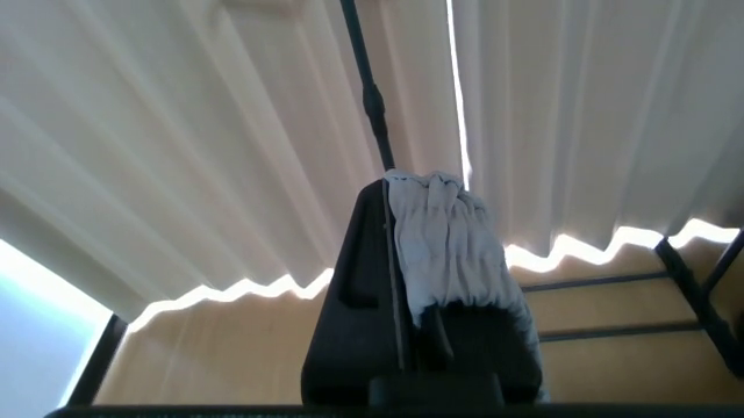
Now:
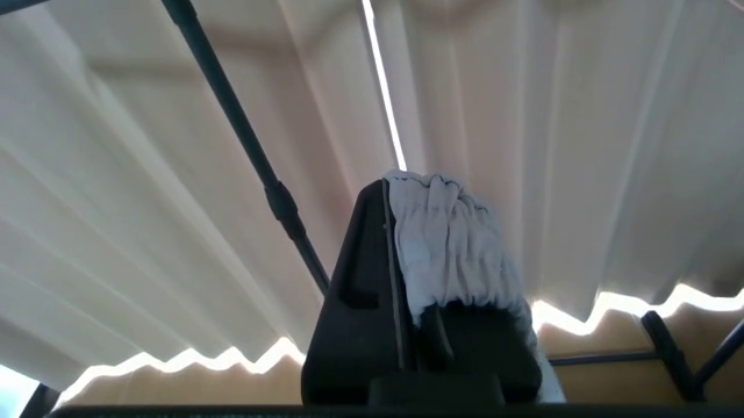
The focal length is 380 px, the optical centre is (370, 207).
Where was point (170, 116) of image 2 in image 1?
[267, 45]
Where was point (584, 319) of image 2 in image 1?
[602, 249]
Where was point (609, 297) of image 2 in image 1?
[626, 231]
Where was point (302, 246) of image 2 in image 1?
[383, 143]
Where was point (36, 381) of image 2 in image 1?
[110, 311]
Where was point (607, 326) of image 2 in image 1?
[623, 256]
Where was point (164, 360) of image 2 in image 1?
[222, 290]
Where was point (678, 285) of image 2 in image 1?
[690, 219]
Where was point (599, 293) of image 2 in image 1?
[617, 227]
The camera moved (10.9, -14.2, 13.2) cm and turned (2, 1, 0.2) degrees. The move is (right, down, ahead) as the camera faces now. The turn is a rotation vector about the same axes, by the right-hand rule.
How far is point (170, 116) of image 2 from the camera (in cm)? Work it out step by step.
Same point in image 1: (267, 45)
Lens distortion: small
With the camera's turn undone = (267, 45) rotated by (-2, -1, -0.2) degrees = (261, 60)
Shift in x = 261 − 170 = 91 px
Pixels from centre = 261 − 370 = -109 px
Depth = (focal length × move right − pixels from centre × move ahead) ÷ shift = (380 × 10.9 − (-109) × 13.2) ÷ 91 = (4142 − (-1438.8)) ÷ 91 = 5580.8 ÷ 91 = 61.3 cm
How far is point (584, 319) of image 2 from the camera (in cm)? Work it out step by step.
Same point in image 1: (602, 249)
Lens distortion: small
With the camera's turn undone = (602, 249) rotated by (-2, -1, -0.2) degrees = (594, 261)
Shift in y = 261 − 319 = -58 px
Pixels from centre = 261 − 207 = 54 px
Depth = (focal length × move down − pixels from centre × move ahead) ÷ shift = (380 × (-14.2) − 54 × 13.2) ÷ (-58) = (-5396 − 712.8) ÷ (-58) = -6108.8 ÷ (-58) = 105.3 cm
